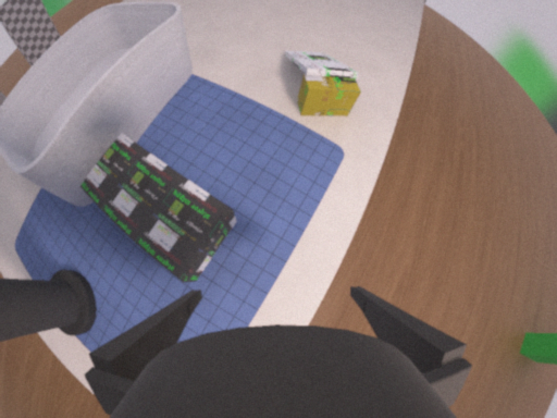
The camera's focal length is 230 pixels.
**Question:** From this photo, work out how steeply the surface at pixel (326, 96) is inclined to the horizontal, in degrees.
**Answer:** 90°

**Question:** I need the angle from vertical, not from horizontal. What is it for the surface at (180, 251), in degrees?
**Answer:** 90°

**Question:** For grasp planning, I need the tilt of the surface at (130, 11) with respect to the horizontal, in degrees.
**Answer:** 90°

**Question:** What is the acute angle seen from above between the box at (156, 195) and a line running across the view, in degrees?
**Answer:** 32°

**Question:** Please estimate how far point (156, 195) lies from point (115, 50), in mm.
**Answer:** 416 millimetres

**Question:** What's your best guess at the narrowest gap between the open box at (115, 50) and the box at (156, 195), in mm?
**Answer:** 5 millimetres

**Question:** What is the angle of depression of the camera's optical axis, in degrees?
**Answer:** 73°

